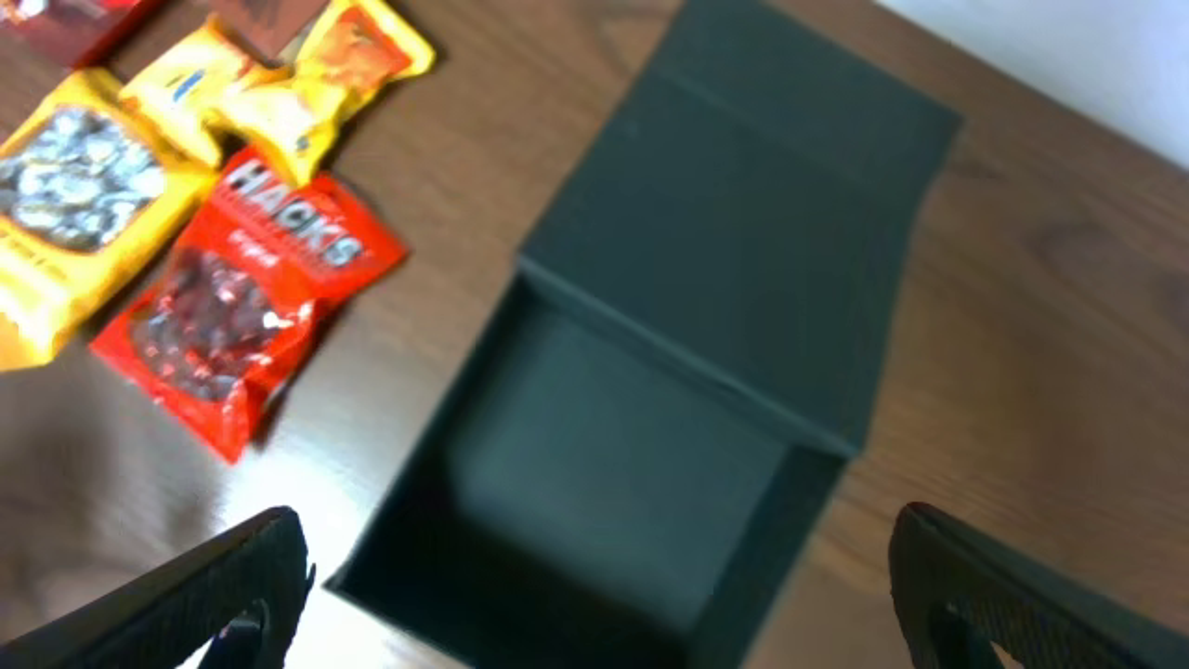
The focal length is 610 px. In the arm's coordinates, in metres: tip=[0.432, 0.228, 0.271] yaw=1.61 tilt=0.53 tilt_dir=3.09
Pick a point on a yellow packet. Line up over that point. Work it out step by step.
Yellow packet: at (101, 188)
Spot straight below the gripper: (565, 433)
Offset right in the image ~ -0.265 m
Offset up in the image ~ 0.136 m
Image right, in the arm's axes = (cos(yaw), sin(yaw)) = (cos(1.61), sin(1.61)) = (-0.039, 0.999)
Image up, in the arm's axes = (-sin(yaw), cos(yaw)) = (-0.999, -0.039)
Move = offset right * image right + offset up * image up = -0.265 * (-0.039, 0.999) + 0.136 * (-0.999, -0.039) = (-0.126, -0.270) m
Target = tip + move = (0.432, 0.228) + (-0.126, -0.270) = (0.306, -0.042) m
Distance to move = sqrt((-0.126)**2 + (-0.270)**2) = 0.298 m
Lined up before moving (within 0.02 m)? 0.298 >= 0.02, so no
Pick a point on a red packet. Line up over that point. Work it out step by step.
Red packet: at (283, 249)
Spot straight below the gripper: (565, 433)
Offset right in the image ~ -0.161 m
Offset up in the image ~ 0.103 m
Image right, in the arm's axes = (cos(yaw), sin(yaw)) = (cos(1.61), sin(1.61)) = (-0.039, 0.999)
Image up, in the arm's axes = (-sin(yaw), cos(yaw)) = (-0.999, -0.039)
Move = offset right * image right + offset up * image up = -0.161 * (-0.039, 0.999) + 0.103 * (-0.999, -0.039) = (-0.097, -0.165) m
Target = tip + move = (0.432, 0.228) + (-0.097, -0.165) = (0.335, 0.063) m
Distance to move = sqrt((-0.097)**2 + (-0.165)**2) = 0.191 m
Lined up before moving (within 0.02 m)? 0.191 >= 0.02, so no
